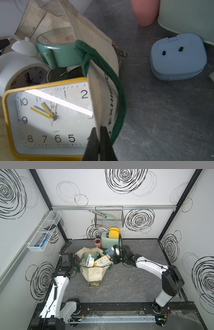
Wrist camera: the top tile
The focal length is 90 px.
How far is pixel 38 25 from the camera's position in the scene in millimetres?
198

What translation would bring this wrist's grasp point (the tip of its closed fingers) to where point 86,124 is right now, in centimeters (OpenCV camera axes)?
(-1.8, 0.3, 2.0)

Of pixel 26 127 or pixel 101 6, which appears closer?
pixel 26 127

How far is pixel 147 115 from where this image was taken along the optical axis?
226 millimetres

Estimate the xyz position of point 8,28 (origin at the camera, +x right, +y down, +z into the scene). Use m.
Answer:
(-0.446, -0.216, 0.360)

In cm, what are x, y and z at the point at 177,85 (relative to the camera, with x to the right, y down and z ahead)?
(16.0, 1.0, 22.3)

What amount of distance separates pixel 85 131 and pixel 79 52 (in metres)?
0.093

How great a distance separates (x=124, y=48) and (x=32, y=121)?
0.981 ft

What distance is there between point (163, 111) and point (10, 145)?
288mm

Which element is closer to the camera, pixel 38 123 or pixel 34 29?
pixel 38 123

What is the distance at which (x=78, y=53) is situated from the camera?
0.079 m

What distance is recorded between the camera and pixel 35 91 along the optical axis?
0.118 metres

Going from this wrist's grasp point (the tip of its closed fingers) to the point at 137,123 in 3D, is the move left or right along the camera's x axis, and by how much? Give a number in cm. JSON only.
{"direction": "right", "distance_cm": 8.2}

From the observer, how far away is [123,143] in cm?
22.7

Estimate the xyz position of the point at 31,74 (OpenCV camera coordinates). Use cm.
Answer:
(-14.3, -1.1, 15.7)

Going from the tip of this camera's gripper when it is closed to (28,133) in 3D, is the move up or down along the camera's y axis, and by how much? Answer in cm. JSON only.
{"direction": "down", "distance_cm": 2.5}

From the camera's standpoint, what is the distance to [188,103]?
0.205 metres

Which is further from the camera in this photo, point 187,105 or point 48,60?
point 187,105

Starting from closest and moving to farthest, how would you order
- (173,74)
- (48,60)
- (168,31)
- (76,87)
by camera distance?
1. (76,87)
2. (48,60)
3. (173,74)
4. (168,31)

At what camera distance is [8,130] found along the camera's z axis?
0.119 m

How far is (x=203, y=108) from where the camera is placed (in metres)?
0.195

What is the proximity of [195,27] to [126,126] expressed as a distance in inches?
9.82

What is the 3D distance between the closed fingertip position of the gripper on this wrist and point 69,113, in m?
0.049

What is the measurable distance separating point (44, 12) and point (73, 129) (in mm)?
222

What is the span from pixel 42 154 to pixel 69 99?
0.273ft

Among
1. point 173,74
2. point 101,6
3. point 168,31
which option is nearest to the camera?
point 173,74

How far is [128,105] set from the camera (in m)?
0.250
